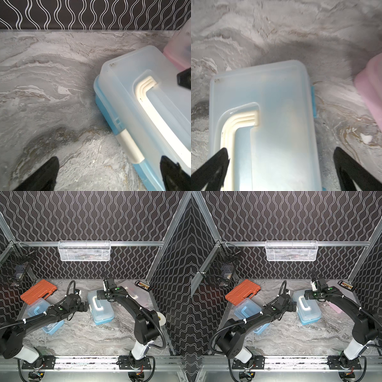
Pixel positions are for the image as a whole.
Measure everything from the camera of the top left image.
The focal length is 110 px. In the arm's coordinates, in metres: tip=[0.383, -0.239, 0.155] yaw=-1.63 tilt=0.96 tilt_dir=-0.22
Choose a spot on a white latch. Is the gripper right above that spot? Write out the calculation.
White latch: pixel (129, 145)
Spot straight below the gripper: (94, 149)
Offset right in the image ≈ 0.048 m
Offset up in the image ≈ 0.006 m
Image right, in the arm's axes = (cos(yaw), sin(yaw)) = (cos(-1.63), sin(-1.63)) = (-0.059, -0.998)
Image up, in the arm's axes = (-sin(yaw), cos(yaw)) = (0.998, -0.059)
Move = offset right × image right + offset up × image up = 0.048 × (-0.059, -0.998) + 0.006 × (0.998, -0.059) = (0.003, -0.048) m
Target = tip + move = (0.383, -0.239) + (0.003, -0.048) = (0.386, -0.287) m
Distance to move = √(0.003² + (-0.048)²) = 0.048 m
Lined up (within 0.02 m)? 0.048 ≥ 0.02, so no
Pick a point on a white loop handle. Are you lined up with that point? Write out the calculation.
White loop handle: pixel (163, 127)
Spot straight below the gripper: (94, 149)
Offset right in the image ≈ 0.080 m
Offset up in the image ≈ 0.026 m
Image right, in the arm's axes = (cos(yaw), sin(yaw)) = (cos(-1.63), sin(-1.63)) = (-0.059, -0.998)
Image up, in the arm's axes = (-sin(yaw), cos(yaw)) = (0.998, -0.059)
Move = offset right × image right + offset up × image up = 0.080 × (-0.059, -0.998) + 0.026 × (0.998, -0.059) = (0.021, -0.081) m
Target = tip + move = (0.383, -0.239) + (0.021, -0.081) = (0.404, -0.320) m
Distance to move = √(0.021² + (-0.081)²) = 0.084 m
Lined up (within 0.02 m)? 0.084 ≥ 0.02, so no
